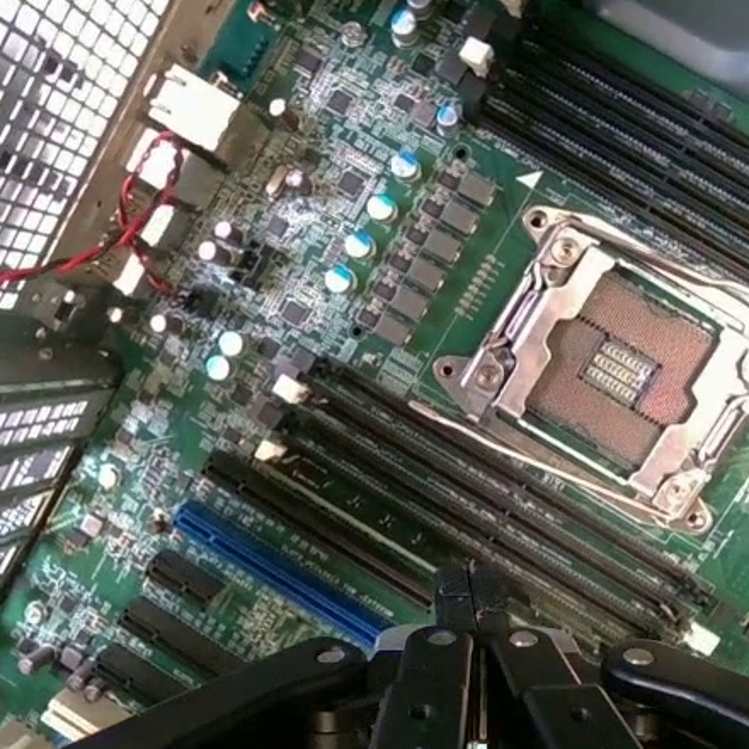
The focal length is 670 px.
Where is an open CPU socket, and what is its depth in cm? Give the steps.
Pixel: (623, 377)
Endpoints: (574, 476), (691, 268)
Size in pixels = √((691 − 574)² + (476 − 268)²) = 239 px
True size ≈ 7.5 cm
Distance = focal length × true size / size in pixels = 670 × 7.5 / 239 = 21.0 cm
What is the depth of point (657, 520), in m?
0.21
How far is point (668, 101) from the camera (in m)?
0.20
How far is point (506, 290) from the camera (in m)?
0.22
